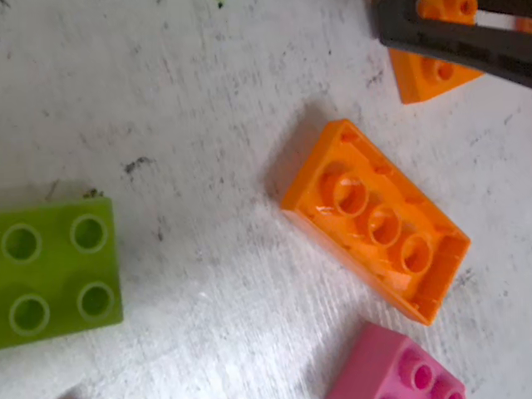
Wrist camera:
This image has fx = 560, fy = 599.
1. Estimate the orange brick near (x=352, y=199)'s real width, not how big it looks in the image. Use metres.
0.033
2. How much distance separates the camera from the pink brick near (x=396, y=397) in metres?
0.168
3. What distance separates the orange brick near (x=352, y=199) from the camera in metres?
0.172
